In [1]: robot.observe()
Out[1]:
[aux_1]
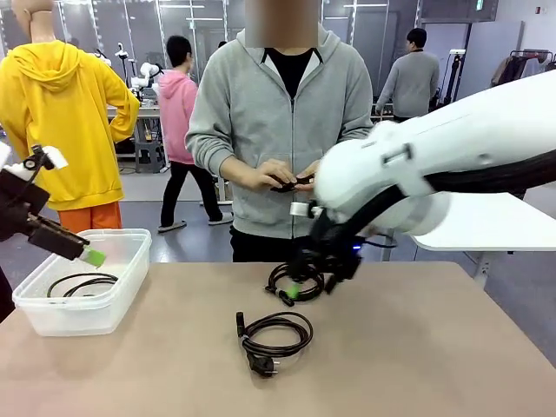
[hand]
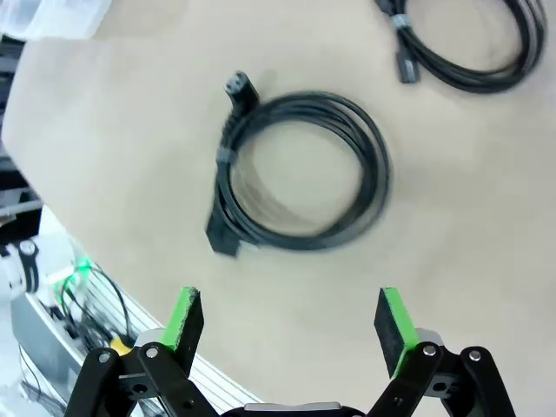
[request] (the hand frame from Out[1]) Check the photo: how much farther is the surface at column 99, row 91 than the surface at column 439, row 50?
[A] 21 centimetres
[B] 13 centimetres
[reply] B
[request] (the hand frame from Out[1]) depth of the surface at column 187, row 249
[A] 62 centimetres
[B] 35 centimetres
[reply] B
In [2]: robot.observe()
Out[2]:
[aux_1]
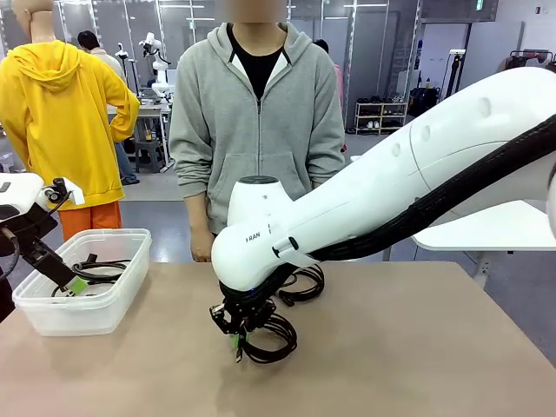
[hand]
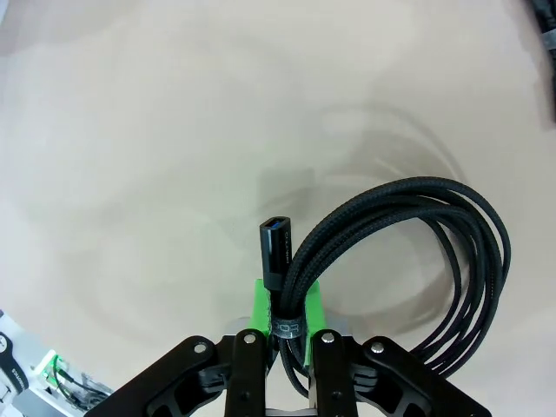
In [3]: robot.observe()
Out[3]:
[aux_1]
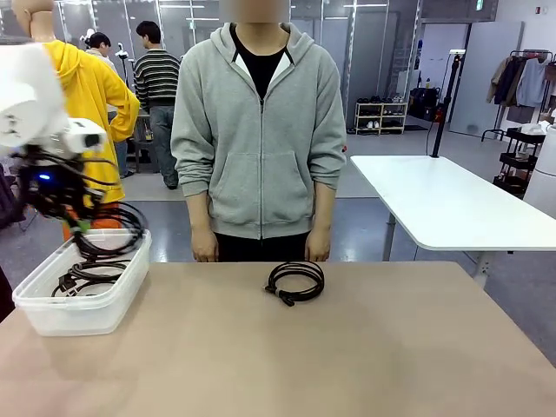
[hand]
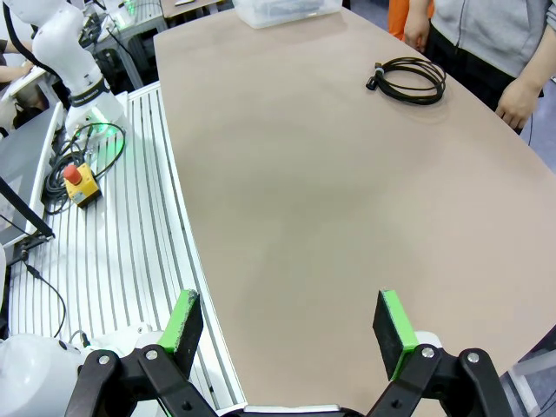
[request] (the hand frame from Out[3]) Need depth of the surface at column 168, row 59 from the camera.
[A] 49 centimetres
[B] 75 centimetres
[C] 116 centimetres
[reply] B
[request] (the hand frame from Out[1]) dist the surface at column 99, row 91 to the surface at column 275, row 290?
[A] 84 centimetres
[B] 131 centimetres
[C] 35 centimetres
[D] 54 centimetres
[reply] C
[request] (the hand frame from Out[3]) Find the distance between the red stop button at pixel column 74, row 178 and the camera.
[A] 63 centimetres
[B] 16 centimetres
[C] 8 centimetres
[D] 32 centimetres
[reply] A
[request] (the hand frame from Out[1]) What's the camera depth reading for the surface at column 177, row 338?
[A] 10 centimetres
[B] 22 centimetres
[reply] A
